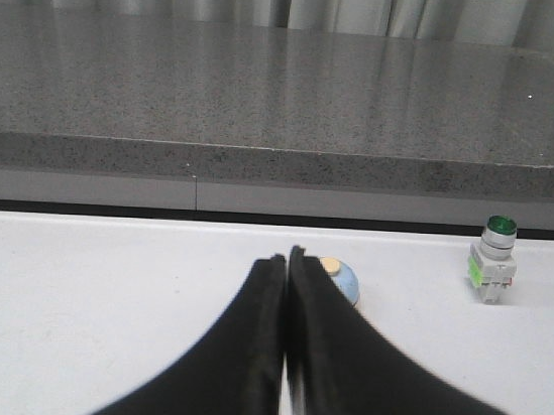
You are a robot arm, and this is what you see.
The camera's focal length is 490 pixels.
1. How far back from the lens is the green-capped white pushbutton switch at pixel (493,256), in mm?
449 millimeters
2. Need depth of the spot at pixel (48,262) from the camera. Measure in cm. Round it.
49 centimeters
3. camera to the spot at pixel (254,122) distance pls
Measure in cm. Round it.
58 centimeters
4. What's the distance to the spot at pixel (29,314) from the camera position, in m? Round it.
0.43 meters
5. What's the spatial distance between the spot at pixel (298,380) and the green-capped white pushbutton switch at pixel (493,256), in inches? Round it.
16 inches
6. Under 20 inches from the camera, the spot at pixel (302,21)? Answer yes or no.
No
